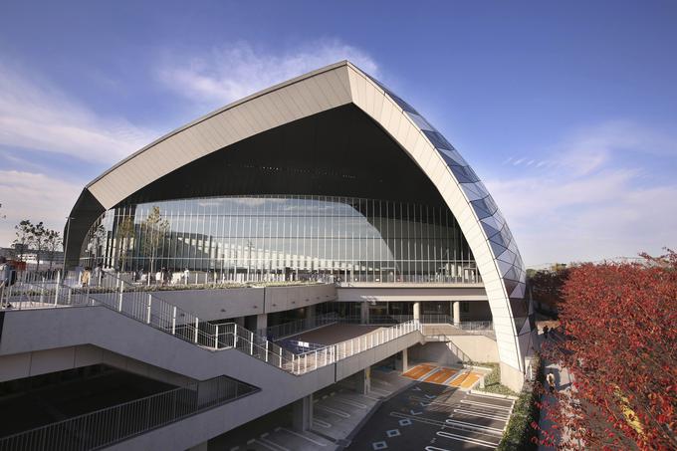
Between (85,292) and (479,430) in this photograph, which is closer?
(85,292)

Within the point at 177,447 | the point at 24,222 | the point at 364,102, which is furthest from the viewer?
the point at 24,222

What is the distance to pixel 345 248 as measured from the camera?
40.4 meters

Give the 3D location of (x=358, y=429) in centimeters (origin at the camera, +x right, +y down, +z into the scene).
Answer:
(98, 984, 1856)

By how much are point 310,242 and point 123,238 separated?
62.2 ft

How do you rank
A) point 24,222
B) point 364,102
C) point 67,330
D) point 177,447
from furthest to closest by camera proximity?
point 24,222, point 364,102, point 177,447, point 67,330

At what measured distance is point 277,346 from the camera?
1611 cm

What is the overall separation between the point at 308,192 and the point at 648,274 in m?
28.7

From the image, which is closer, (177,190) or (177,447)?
(177,447)

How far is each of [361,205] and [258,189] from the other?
11.0 meters

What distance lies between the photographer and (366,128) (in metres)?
31.6

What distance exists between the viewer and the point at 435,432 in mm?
18312

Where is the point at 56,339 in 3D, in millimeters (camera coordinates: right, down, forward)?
(-7185, 2915, 9805)

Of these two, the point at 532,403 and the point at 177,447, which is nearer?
the point at 177,447

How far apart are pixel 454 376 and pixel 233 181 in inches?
1031

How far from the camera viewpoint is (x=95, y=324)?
10.5 m

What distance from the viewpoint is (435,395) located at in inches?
938

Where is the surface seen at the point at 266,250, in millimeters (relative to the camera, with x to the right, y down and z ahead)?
(-7473, 2577, 39875)

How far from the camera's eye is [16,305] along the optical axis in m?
9.73

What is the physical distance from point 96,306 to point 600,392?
1304 centimetres

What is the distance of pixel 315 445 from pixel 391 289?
2073cm

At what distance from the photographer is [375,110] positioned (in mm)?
27469

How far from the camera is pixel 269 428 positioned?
59.5 ft
